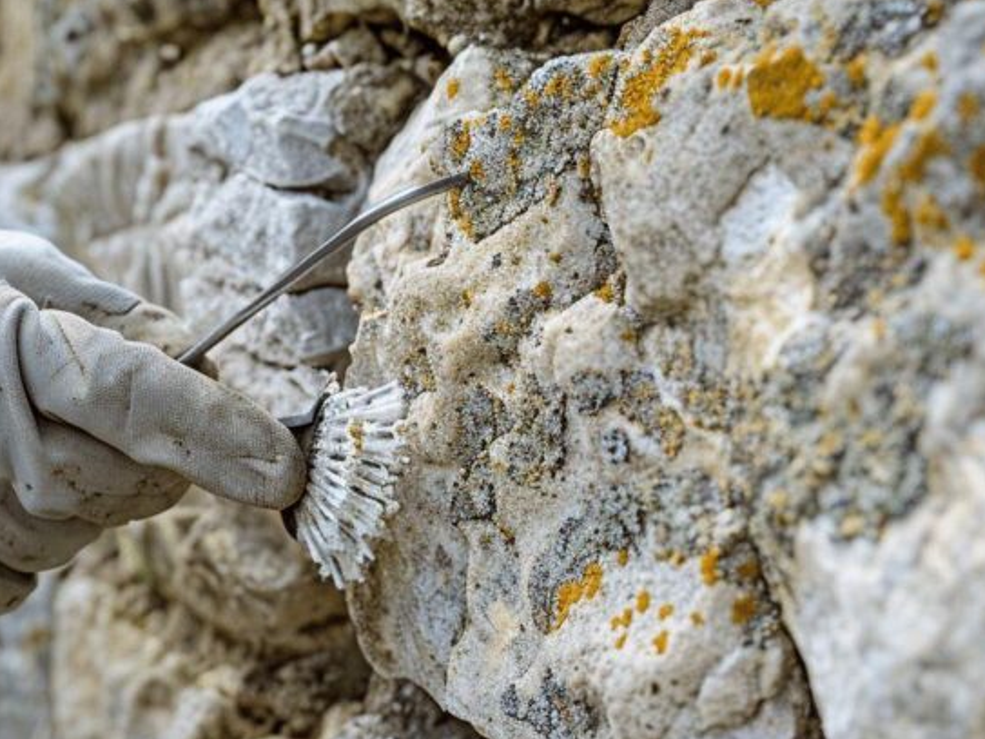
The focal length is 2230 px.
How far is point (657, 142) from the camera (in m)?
0.532
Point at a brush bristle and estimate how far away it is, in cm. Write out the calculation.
Pixel: (352, 480)
Edge pixels: (331, 580), (370, 389)
Size in pixels = √((370 - 331)² + (580 - 389)²) = 195 px
Physical size ≈ 5.3 cm
Depth = focal length × physical size / size in pixels = 2230 × 5.3 / 195 = 60.6 cm
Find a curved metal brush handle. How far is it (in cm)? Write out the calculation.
Pixel: (318, 256)
Edge pixels: (176, 360), (463, 175)
Size in pixels = √((463 - 176)² + (360 - 175)²) = 341 px
Physical size ≈ 9.6 cm
Depth = focal length × physical size / size in pixels = 2230 × 9.6 / 341 = 62.8 cm
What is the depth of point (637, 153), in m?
0.537
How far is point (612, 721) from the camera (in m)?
0.548
